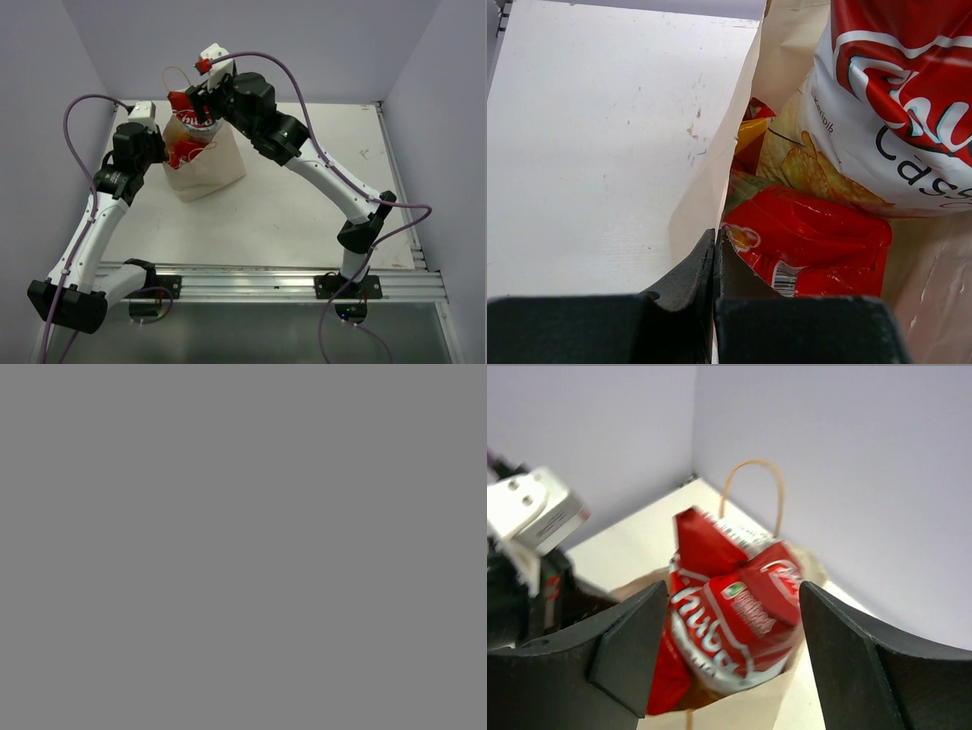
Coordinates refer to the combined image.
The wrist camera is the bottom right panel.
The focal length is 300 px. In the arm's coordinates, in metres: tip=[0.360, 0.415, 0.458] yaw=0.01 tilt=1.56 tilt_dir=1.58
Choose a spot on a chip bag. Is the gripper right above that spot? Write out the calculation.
Chip bag: at (729, 624)
Spot straight below the gripper: (714, 664)
Error right in the image ≈ 0.008 m
Error up in the image ≈ 0.020 m
Image right, in the arm's axes = (cos(yaw), sin(yaw)) = (cos(0.01), sin(0.01)) = (1.000, 0.010)
Image up, in the arm's axes = (-sin(yaw), cos(yaw)) = (-0.010, 1.000)
Move = error right × image right + error up × image up = 0.008 × (1.000, 0.010) + 0.020 × (-0.010, 1.000) = (0.008, 0.020) m
New position = tip + move = (0.360, 0.415) + (0.008, 0.020) = (0.368, 0.435) m
Distance to move = √(0.008² + 0.020²) = 0.022 m
Lined up (within 0.02 m)? 0.022 ≥ 0.02, so no
